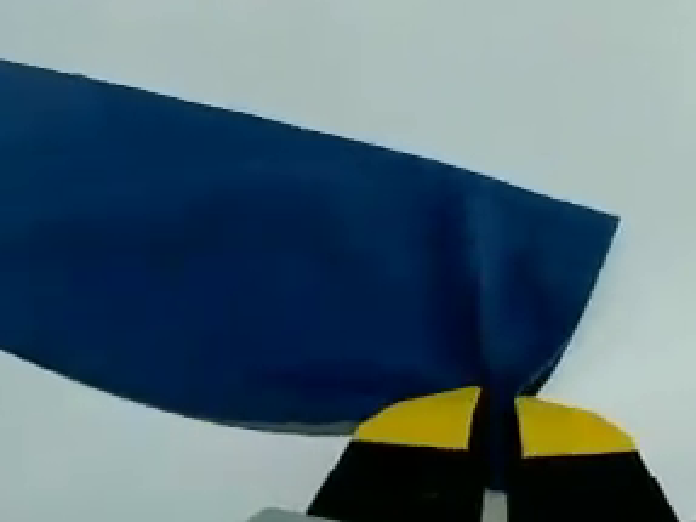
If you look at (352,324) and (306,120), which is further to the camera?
(306,120)

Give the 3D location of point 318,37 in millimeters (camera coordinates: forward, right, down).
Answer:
(201, -15, -92)

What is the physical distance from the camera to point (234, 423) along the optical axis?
13.3cm

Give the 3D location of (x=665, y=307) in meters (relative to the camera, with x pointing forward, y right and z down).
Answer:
(0.129, 0.091, 0.017)

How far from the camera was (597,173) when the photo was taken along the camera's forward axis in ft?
0.504

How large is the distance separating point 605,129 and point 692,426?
0.108 m

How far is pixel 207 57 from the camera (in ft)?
0.668

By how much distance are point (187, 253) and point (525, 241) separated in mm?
100

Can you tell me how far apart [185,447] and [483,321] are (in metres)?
0.089

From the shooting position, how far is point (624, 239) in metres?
0.141

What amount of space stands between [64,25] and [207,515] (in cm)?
25.2

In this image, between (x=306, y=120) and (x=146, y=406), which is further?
(x=306, y=120)

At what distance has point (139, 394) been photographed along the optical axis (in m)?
0.139

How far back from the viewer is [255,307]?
14.3cm

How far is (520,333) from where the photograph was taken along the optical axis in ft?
0.419

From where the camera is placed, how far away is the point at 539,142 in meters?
0.162

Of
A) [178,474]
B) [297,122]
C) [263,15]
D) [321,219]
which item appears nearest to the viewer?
[178,474]

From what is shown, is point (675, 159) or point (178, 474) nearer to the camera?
point (178, 474)

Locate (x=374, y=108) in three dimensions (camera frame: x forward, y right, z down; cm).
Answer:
(17.8, 0.9, -5.4)

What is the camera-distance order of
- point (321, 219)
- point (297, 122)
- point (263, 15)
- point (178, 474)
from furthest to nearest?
1. point (263, 15)
2. point (297, 122)
3. point (321, 219)
4. point (178, 474)

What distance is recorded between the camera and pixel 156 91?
0.197 meters

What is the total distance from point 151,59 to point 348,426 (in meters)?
0.175

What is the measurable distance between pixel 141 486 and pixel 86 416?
0.028 metres
